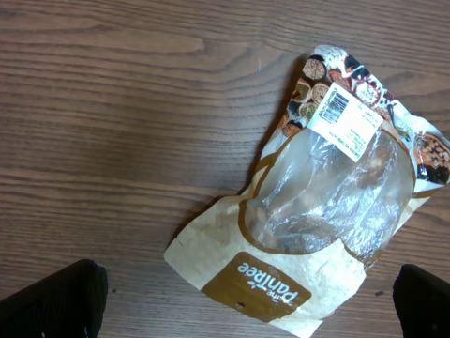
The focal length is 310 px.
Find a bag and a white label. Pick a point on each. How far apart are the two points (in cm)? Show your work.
Bag: pixel (277, 252), depth ≈ 22.1 cm
White label: pixel (345, 121), depth ≈ 21.6 cm
Difference in the image plane ≈ 10.5 cm
Depth difference = 22.1 - 21.6 = 0.5 cm
Distance = sqrt(difference in the image plane^2 + depth difference^2) = sqrt(10.5^2 + 0.5^2) = 10.5 cm
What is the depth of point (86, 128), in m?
0.248
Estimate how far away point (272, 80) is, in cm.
26.0
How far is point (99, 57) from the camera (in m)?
0.245
